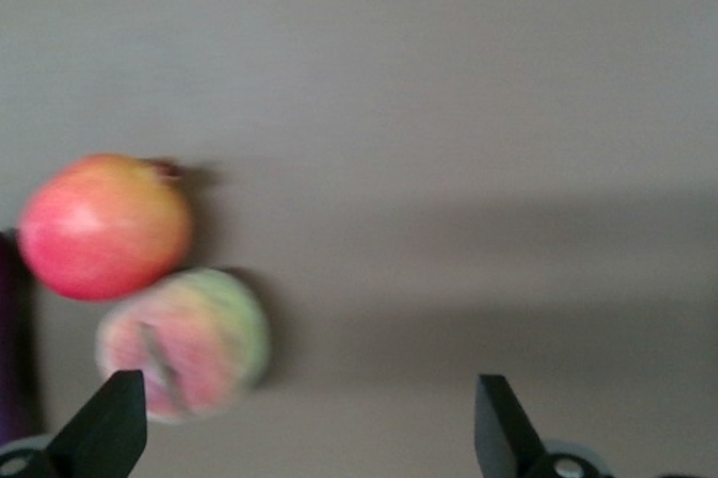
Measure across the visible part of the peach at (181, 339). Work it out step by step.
Physical span ≈ 7.2 cm
Opposite edges: (151, 288), (222, 408)
Apparent span = √((222 − 151)² + (408 − 288)²) = 139 px
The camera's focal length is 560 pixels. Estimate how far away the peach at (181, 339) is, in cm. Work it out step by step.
Depth = focal length × physical span ÷ apparent span = 560 × 7.2 ÷ 139 = 29.0 cm
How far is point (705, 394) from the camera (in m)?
0.30
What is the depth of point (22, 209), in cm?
34.0
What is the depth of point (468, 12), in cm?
30.3
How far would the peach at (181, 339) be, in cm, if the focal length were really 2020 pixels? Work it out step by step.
Depth = focal length × physical span ÷ apparent span = 2020 × 7.2 ÷ 139 = 104.6 cm
